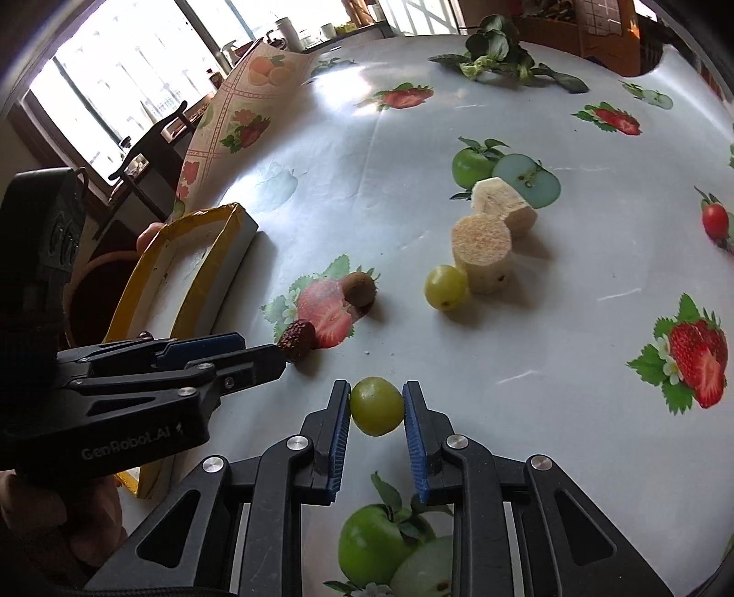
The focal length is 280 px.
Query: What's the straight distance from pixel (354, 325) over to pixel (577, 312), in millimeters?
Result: 136
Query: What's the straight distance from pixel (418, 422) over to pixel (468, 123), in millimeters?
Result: 266
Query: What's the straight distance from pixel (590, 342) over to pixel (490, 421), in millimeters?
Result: 70
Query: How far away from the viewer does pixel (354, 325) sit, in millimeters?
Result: 179
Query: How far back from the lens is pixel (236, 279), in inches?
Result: 9.7
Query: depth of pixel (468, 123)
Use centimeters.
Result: 21.6
